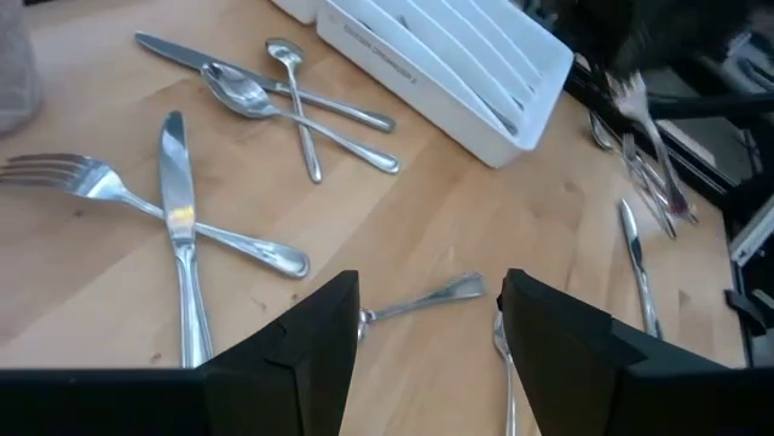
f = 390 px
- Project the fingertip-to-knife seen at 177,230 vector onto the approach axis: how long is it in millimetres? Just the number.
= 132
- Robot, how far are your fingertips from the fork seen at 134,205 in millimetres? Just the number.
= 219
- For alignment with the knife seen at 177,230, would you move the gripper left or right?
= left
